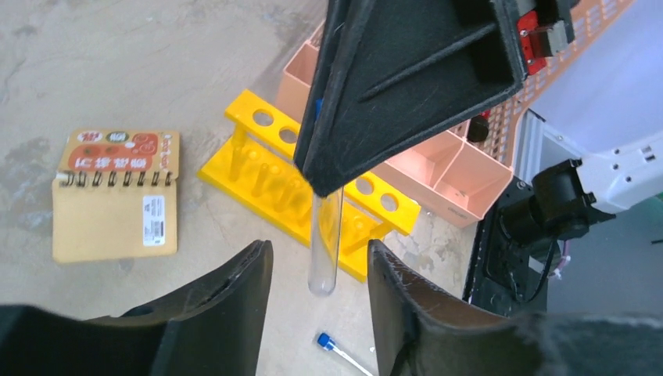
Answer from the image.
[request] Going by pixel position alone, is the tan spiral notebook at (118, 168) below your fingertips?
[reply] No.
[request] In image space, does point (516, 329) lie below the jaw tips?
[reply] Yes.
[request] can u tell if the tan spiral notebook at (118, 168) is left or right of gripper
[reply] Left.
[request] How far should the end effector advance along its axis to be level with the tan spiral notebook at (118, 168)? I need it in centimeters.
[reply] Around 15.9 cm.
